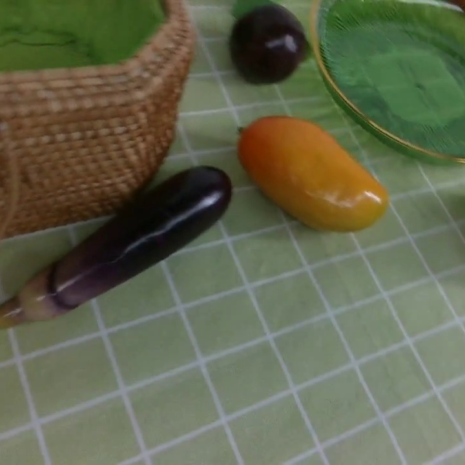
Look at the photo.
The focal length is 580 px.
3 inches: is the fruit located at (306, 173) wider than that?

no

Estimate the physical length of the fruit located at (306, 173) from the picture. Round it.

4 inches

